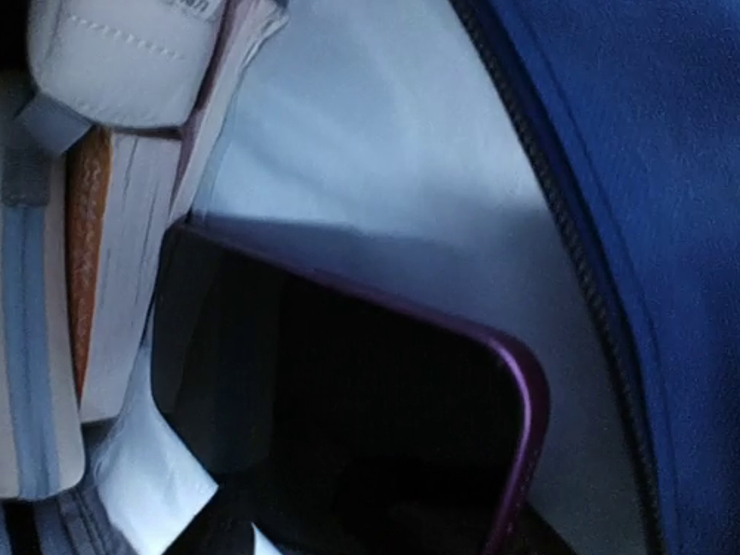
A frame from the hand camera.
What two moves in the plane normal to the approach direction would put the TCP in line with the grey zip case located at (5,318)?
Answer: 13.1 cm to the left; 0.1 cm up
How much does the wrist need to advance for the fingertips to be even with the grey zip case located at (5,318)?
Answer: 6.4 cm
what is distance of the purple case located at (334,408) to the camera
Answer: 10.4 cm
